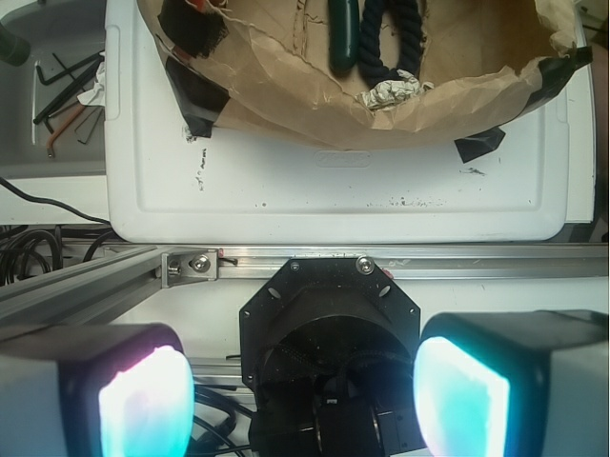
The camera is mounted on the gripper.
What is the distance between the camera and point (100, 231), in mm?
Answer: It's roughly 273 millimeters from the lens.
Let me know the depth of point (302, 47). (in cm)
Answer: Around 23.2 centimeters.
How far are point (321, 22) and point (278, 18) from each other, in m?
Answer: That's roughly 0.033 meters.
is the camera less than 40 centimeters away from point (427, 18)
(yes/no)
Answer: Yes.
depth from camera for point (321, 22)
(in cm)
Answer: Point (321, 22) sits about 23.2 centimeters away.
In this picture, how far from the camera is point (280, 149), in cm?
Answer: About 25.6 centimeters.
